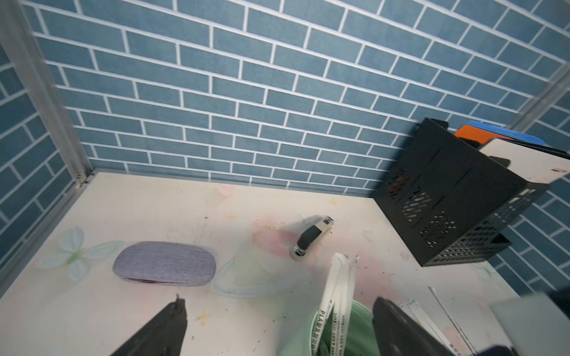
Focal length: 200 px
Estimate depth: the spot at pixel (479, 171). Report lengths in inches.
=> It's roughly 16.3 in from the lens.
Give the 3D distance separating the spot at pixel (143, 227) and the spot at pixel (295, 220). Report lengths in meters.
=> Just about 0.347 m.
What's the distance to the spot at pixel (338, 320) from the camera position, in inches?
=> The depth is 8.2 in.
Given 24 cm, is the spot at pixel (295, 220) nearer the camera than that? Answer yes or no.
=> no
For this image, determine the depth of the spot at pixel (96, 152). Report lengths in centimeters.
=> Looks like 49.8 cm.
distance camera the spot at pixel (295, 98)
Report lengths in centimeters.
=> 47.8 cm or so.
